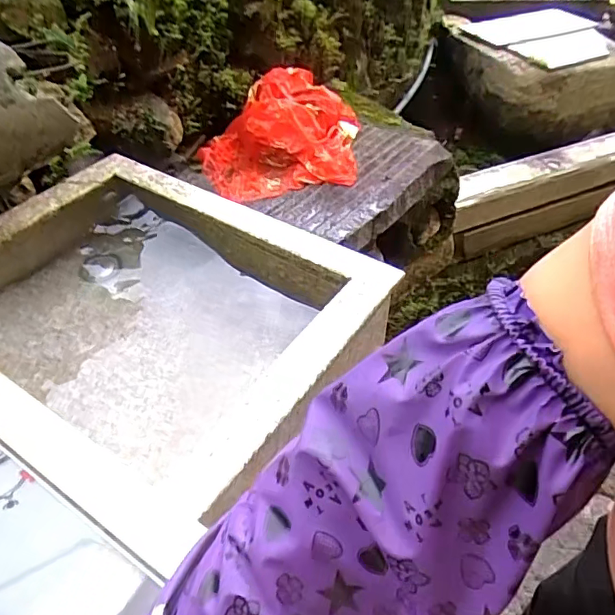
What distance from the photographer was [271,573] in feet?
0.799

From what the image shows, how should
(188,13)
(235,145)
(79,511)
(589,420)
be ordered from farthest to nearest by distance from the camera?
(235,145) > (188,13) > (79,511) > (589,420)

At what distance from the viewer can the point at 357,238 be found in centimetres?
100.0

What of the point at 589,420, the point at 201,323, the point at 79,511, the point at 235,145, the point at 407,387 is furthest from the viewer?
the point at 235,145

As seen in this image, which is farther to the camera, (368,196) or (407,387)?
(368,196)

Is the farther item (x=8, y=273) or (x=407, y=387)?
(x=8, y=273)

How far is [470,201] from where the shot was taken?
1.366m

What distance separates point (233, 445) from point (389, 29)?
4.473 feet

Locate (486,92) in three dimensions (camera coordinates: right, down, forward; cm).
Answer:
(56.9, -68.3, 164.6)

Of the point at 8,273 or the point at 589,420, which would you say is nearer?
the point at 589,420

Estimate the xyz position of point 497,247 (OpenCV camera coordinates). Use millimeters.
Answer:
(552, -175, 1510)

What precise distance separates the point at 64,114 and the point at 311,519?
62.5 cm

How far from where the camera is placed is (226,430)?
539 mm

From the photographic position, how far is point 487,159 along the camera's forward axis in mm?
1799

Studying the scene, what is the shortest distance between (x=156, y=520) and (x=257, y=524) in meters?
0.254

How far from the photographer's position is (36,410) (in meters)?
0.523

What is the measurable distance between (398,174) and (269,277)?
0.450m

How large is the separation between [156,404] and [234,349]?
0.135m

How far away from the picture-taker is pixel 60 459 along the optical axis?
49.2 cm

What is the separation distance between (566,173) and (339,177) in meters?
0.749

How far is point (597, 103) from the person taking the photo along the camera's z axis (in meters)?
1.645

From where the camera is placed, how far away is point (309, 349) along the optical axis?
0.617 m

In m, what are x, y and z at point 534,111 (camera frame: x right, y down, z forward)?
(0.699, -0.603, 1.593)
